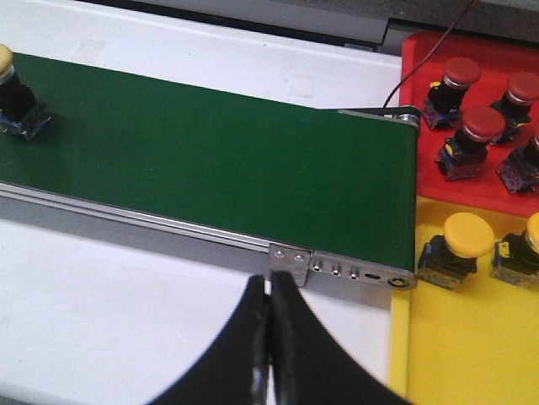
> From the camera's perspective, if the gripper moves sideways to knock the yellow button at (468, 234) aside, is the gripper side closest to the yellow button at (468, 234) its right or left?
Right
> Facing the lens head-on, would the yellow tray at (465, 343) be off to your right or left?
Left
